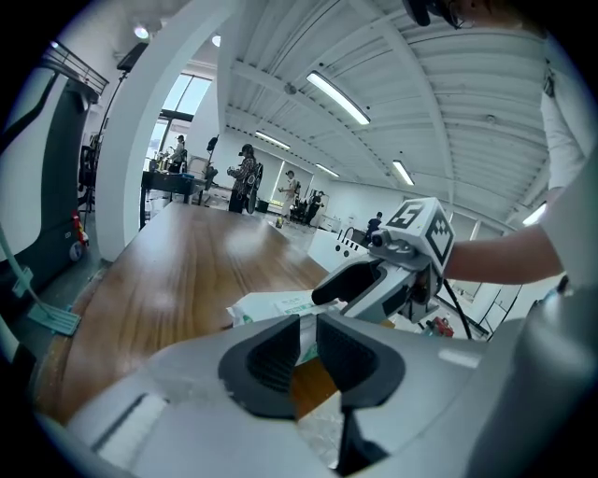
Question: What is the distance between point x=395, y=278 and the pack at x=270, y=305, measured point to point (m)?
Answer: 0.167 m

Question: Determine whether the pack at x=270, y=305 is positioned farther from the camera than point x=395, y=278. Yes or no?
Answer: yes

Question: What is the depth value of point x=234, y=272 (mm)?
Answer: 318 mm

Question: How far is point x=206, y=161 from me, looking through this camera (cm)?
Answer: 409.7 cm

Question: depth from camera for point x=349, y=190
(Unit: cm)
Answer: 483.0 cm

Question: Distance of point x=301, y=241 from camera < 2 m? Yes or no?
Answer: no

